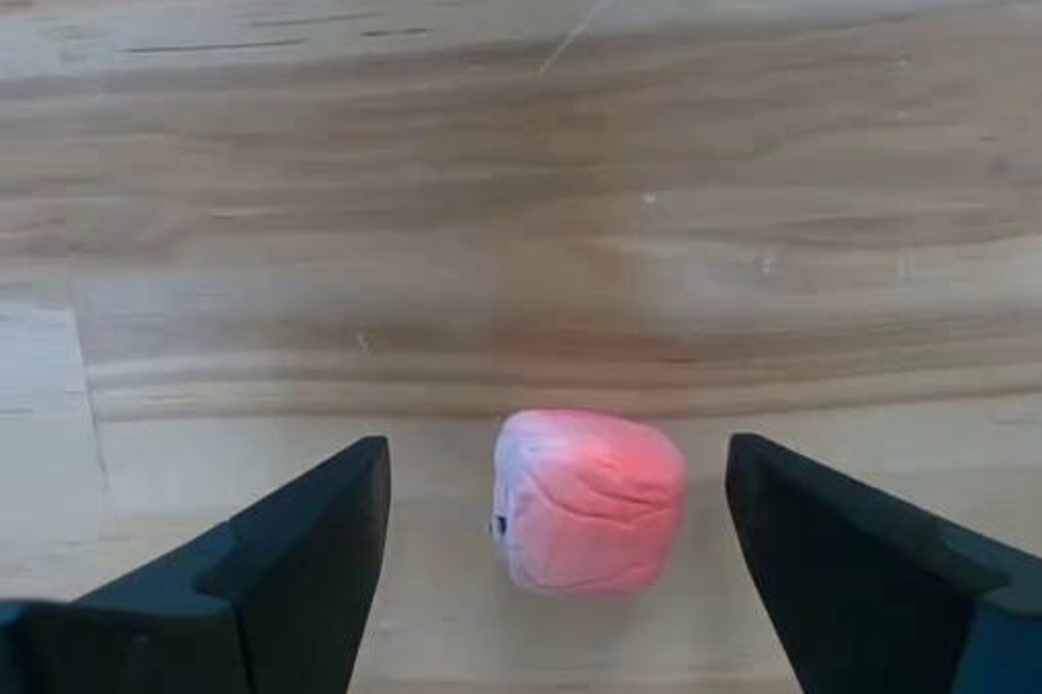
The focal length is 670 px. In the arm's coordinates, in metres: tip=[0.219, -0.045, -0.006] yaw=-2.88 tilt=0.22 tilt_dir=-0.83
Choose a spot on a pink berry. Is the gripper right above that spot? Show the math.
Pink berry: pixel (590, 500)
Where the gripper would land: (564, 464)
Offset right in the image ~ 0.004 m
Offset up in the image ~ -0.001 m
Image right, in the arm's axes = (cos(yaw), sin(yaw)) = (cos(-2.88), sin(-2.88)) = (-0.966, -0.259)
Image up, in the arm's axes = (-sin(yaw), cos(yaw)) = (0.259, -0.966)
Move = offset right * image right + offset up * image up = 0.004 * (-0.966, -0.259) + (-0.001) * (0.259, -0.966) = (-0.004, 0.000) m
Goal = tip + move = (0.219, -0.045) + (-0.004, 0.000) = (0.215, -0.045) m
Length of the move = sqrt((-0.004)**2 + 0.000**2) = 0.004 m
Lined up (within 0.02 m)? 0.004 < 0.02, so yes
